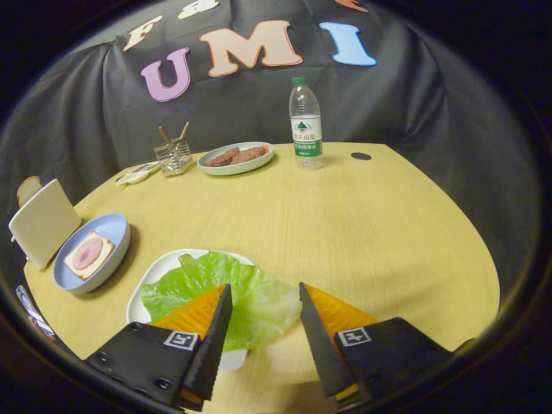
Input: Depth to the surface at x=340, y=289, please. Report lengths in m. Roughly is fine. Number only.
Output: 0.17
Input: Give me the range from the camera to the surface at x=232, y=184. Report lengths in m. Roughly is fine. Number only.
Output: 0.38
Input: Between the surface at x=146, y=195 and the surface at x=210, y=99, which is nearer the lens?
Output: surface at x=146, y=195
